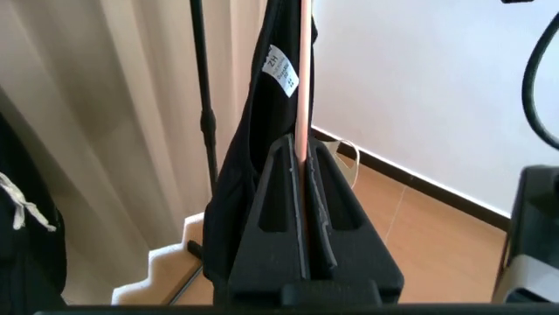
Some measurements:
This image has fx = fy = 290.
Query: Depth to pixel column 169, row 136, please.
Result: 1002 mm
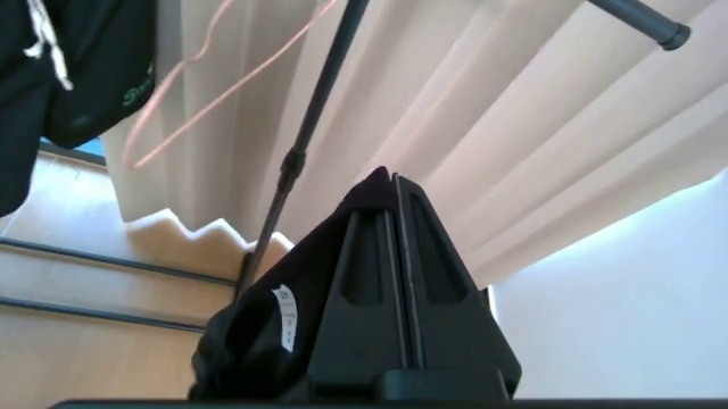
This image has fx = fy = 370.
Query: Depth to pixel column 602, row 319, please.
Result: 1010 mm
